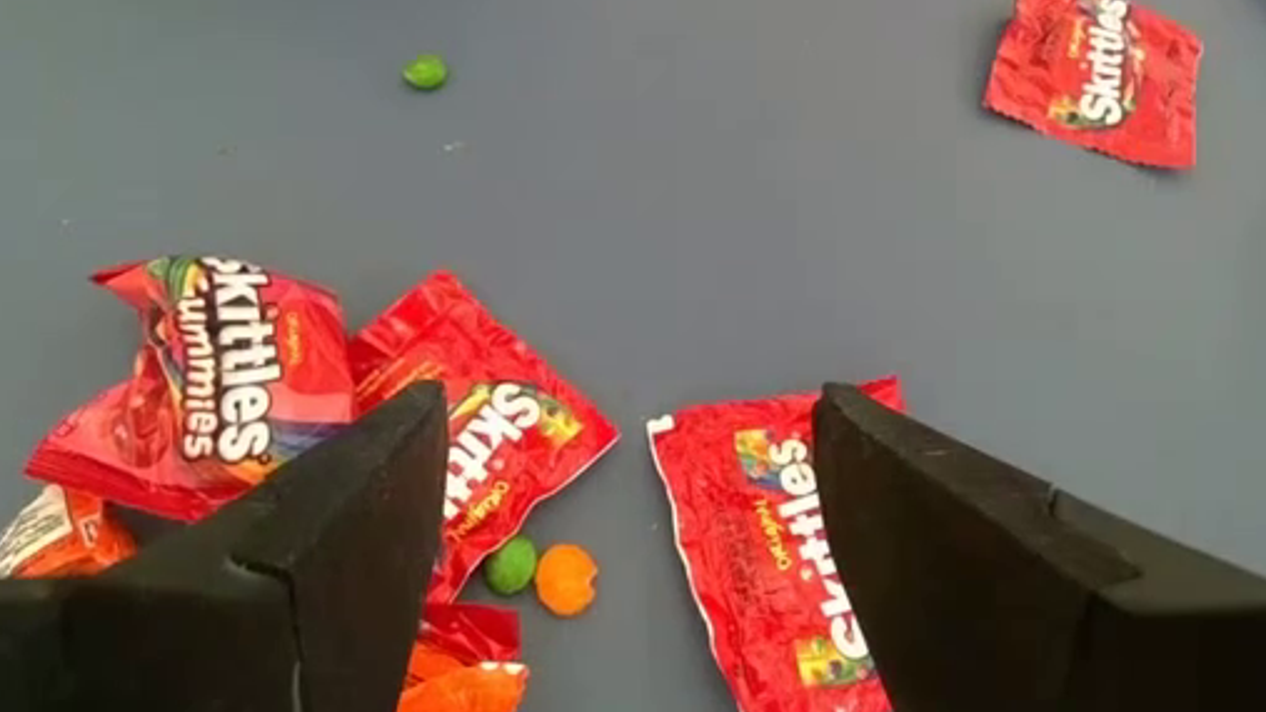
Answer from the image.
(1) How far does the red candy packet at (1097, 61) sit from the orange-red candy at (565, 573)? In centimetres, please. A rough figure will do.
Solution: 27cm
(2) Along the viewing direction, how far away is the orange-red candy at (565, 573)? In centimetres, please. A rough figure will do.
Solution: 20cm
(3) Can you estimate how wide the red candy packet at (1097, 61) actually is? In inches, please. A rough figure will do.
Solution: 3in
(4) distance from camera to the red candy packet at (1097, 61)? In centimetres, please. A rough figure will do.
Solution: 30cm
